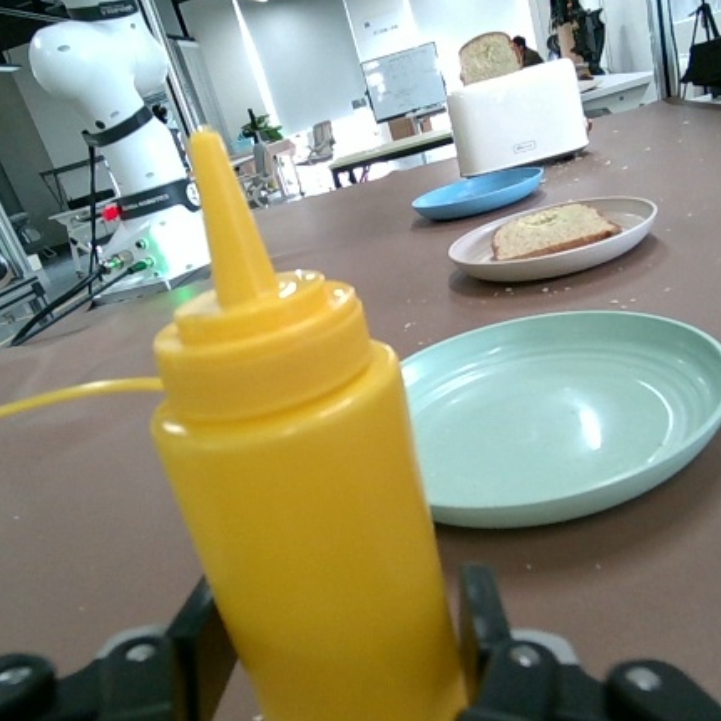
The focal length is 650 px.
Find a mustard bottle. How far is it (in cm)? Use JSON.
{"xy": [283, 434], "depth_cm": 9.6}
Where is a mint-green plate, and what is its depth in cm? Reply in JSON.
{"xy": [551, 417], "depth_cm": 34.4}
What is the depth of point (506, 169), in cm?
113.2
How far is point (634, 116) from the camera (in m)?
1.427
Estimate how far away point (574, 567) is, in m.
0.245
